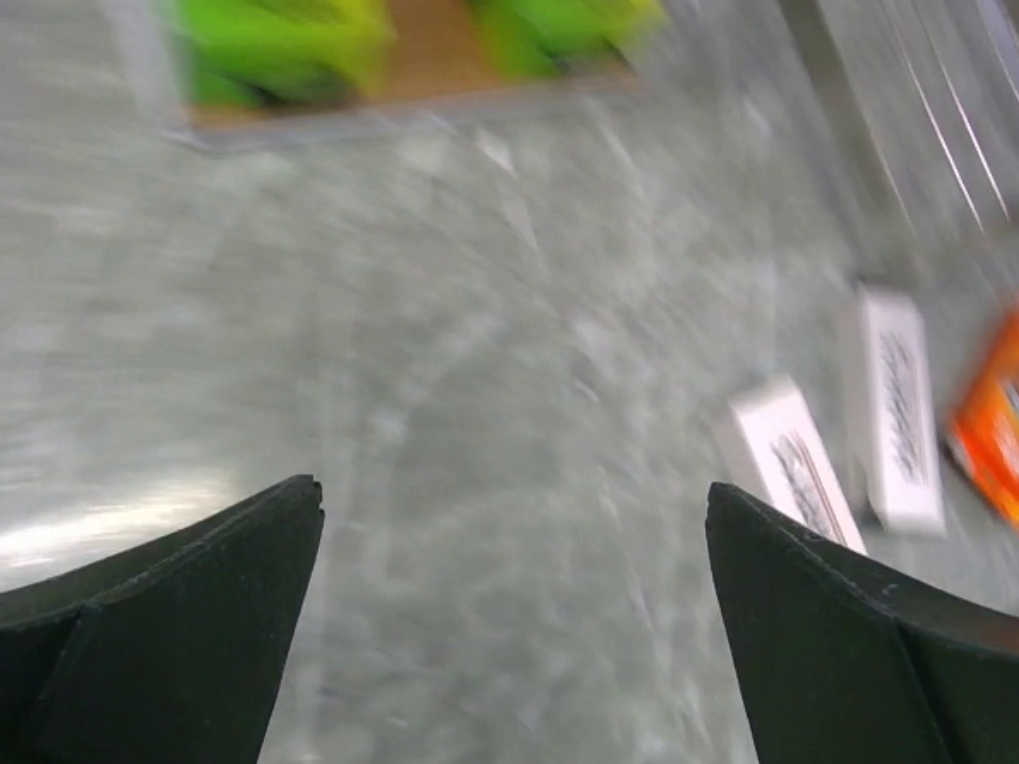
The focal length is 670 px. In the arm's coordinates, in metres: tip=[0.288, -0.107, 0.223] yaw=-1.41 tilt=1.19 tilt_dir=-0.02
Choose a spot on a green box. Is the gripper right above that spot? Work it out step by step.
Green box: at (254, 52)
Going straight down, the gripper lands at: (363, 552)
Offset right in the picture ≈ -0.078 m
Offset up in the picture ≈ 0.222 m
Picture right, in the arm's axes = (cos(yaw), sin(yaw)) = (cos(-1.41), sin(-1.41)) = (0.160, -0.987)
Picture up, in the arm's axes = (-sin(yaw), cos(yaw)) = (0.987, 0.160)
Move = offset right × picture right + offset up × picture up = -0.078 × (0.160, -0.987) + 0.222 × (0.987, 0.160) = (0.207, 0.113) m
Goal = tip + move = (0.288, -0.107) + (0.207, 0.113) = (0.495, 0.006) m
Distance to move = √(0.207² + 0.113²) = 0.236 m
Lined up (within 0.02 m)? 0.236 ≥ 0.02, so no
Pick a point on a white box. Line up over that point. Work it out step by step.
White box: at (893, 478)
Going straight down, the gripper lands at: (363, 552)
Offset right in the picture ≈ 0.342 m
Offset up in the picture ≈ 0.059 m
Picture right, in the arm's axes = (cos(yaw), sin(yaw)) = (cos(-1.41), sin(-1.41)) = (0.160, -0.987)
Picture up, in the arm's axes = (-sin(yaw), cos(yaw)) = (0.987, 0.160)
Move = offset right × picture right + offset up × picture up = 0.342 × (0.160, -0.987) + 0.059 × (0.987, 0.160) = (0.113, -0.328) m
Goal = tip + move = (0.288, -0.107) + (0.113, -0.328) = (0.401, -0.435) m
Distance to move = √(0.113² + (-0.328)²) = 0.347 m
Already lined up (within 0.02 m)? 0.347 ≥ 0.02, so no
